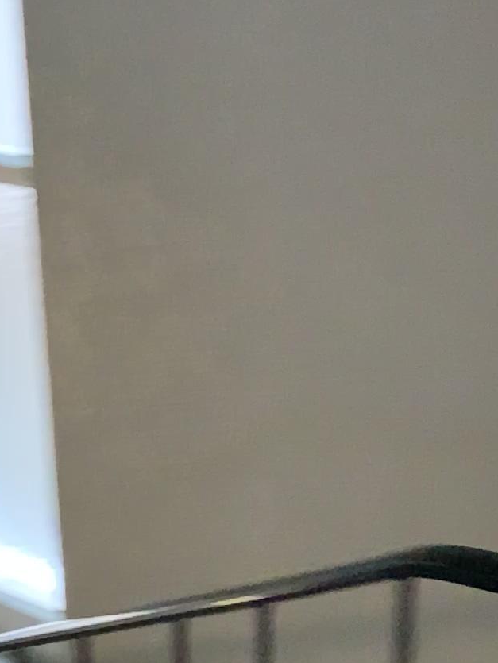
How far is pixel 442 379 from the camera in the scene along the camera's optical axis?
58.9 inches

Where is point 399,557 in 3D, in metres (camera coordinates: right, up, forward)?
(0.16, -0.24, 1.29)

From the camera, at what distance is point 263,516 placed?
5.67ft

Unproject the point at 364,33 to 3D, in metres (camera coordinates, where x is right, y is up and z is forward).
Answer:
(0.13, 0.33, 1.45)

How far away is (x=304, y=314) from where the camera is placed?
1.60 meters

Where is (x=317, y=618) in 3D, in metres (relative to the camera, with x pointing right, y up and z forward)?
(0.09, -0.39, 1.71)

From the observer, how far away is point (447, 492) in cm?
153

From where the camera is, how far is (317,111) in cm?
151

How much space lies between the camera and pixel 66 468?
196 centimetres

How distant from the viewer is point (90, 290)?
1843 mm

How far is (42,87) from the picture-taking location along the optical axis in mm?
1798

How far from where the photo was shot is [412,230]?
4.83 feet
